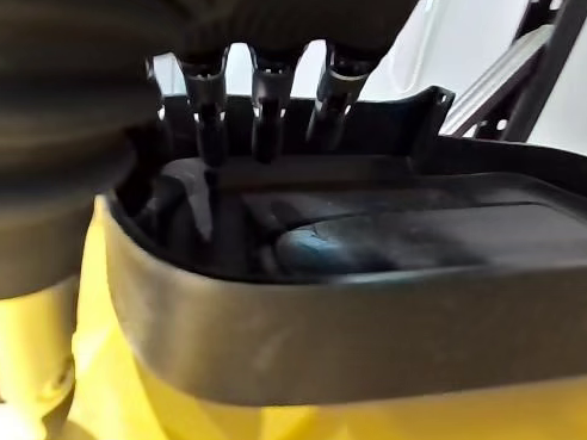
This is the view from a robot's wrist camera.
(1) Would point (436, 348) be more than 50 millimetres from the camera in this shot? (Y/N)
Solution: Y
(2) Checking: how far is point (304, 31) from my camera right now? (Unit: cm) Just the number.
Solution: 8.4
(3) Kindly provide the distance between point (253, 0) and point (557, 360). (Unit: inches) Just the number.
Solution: 4.9
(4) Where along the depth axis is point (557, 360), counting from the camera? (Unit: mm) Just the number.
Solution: 116
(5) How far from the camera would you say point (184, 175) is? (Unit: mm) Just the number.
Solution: 197
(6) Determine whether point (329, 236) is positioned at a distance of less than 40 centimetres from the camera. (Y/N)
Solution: Y
